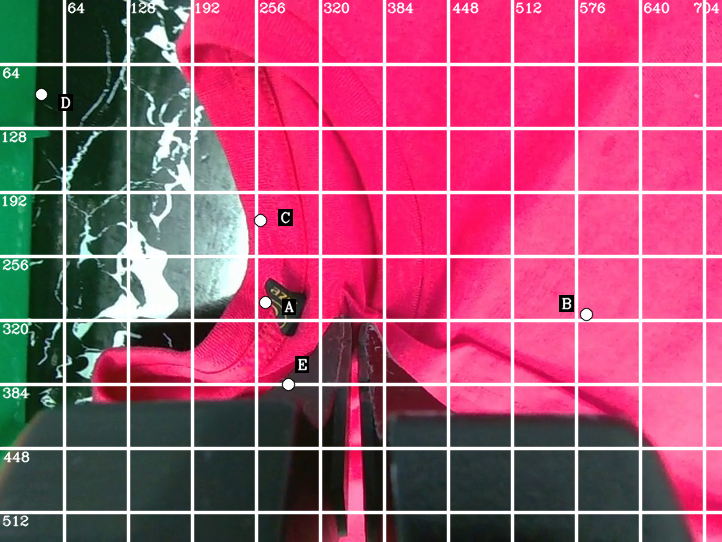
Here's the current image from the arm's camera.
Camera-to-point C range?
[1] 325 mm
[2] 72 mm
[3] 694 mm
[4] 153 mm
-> 4
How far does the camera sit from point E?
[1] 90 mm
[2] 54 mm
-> 1
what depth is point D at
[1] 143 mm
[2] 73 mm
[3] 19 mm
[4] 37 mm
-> 1
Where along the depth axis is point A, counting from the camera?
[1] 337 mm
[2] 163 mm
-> 2
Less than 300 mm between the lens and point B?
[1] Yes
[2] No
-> 1
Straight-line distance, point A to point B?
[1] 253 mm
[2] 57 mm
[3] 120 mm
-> 3
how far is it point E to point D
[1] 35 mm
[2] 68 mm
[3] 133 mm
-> 3
